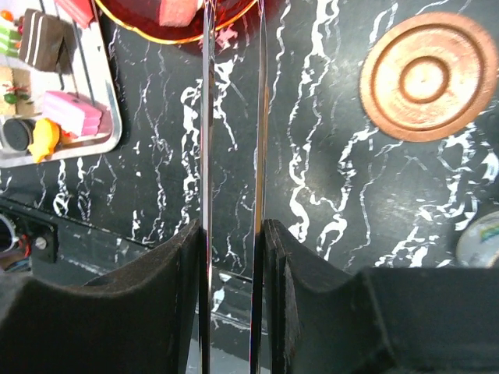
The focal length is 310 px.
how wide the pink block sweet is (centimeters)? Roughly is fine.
4 cm.
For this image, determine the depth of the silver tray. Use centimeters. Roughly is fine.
39 cm.
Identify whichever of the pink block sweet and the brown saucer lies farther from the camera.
The pink block sweet.
